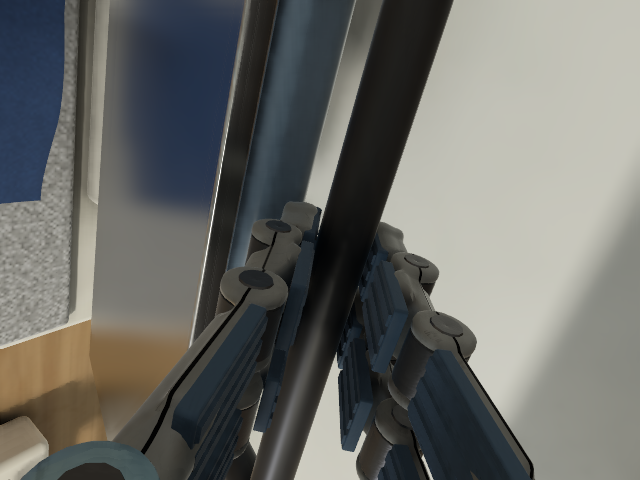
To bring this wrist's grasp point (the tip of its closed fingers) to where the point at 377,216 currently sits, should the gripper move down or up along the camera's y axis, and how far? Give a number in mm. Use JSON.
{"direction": "up", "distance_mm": 26}

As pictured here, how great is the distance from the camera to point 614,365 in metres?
0.339

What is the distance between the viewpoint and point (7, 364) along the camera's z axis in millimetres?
510

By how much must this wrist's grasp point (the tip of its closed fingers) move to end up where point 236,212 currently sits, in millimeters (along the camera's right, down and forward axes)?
(-35, -29, 19)

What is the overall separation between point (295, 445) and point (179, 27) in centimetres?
18.0

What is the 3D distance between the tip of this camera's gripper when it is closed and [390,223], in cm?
28.9

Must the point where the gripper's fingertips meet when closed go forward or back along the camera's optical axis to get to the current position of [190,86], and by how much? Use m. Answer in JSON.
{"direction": "forward", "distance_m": 0.028}

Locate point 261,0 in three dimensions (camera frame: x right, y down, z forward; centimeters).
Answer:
(-1.8, -7.6, 13.6)

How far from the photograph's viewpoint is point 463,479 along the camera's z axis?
0.073 metres

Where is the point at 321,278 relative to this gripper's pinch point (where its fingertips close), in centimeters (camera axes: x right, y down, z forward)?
(-0.2, -0.6, -1.0)

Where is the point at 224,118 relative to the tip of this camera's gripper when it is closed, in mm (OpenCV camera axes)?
(-36, -61, 1)

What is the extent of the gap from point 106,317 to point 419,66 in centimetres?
32.5

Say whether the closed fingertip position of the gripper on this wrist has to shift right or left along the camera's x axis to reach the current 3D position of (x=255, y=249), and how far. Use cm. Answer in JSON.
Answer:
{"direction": "left", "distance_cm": 2.1}

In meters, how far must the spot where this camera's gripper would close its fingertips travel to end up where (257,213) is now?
0.045

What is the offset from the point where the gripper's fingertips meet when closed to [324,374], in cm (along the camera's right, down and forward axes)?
(-0.1, 2.9, 0.6)

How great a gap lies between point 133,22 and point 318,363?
0.746 ft

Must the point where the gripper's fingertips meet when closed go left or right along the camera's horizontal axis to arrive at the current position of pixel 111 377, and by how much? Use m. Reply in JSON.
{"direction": "left", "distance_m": 0.165}

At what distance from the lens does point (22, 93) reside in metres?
0.339

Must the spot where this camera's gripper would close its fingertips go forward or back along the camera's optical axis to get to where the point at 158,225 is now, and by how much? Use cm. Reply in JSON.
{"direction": "forward", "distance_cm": 7.1}

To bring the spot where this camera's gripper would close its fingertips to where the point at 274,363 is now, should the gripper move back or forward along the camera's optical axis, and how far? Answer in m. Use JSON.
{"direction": "back", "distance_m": 0.032}
